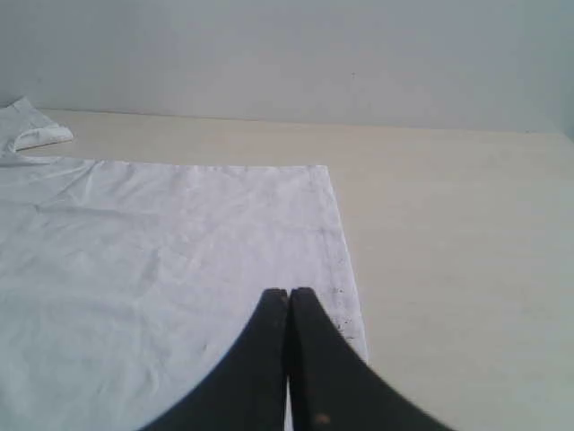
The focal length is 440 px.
Seen from the camera, which is farther off, the spot at pixel [263, 310] or the spot located at [160, 261]? Tell me briefly. -> The spot located at [160, 261] lies farther out.
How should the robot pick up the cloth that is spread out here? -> Pinch it gently by an edge or corner and lift slowly so it doesn't bunch up.
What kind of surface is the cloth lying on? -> It is lying on a pale, wood-like tabletop.
What's the depth of the spot at pixel [285, 62] in this frame? Tell me briefly. -> I'd say 62.6 centimeters.
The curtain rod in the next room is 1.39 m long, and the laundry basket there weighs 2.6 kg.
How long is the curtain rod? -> 1.39 m
Find the depth of the spot at pixel [158, 368]. Tell me briefly. -> The camera is 30.9 centimeters from the spot at pixel [158, 368].
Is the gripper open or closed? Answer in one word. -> Closed
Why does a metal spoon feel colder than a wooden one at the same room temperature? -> Metal conducts heat away from your hand faster than wood does.
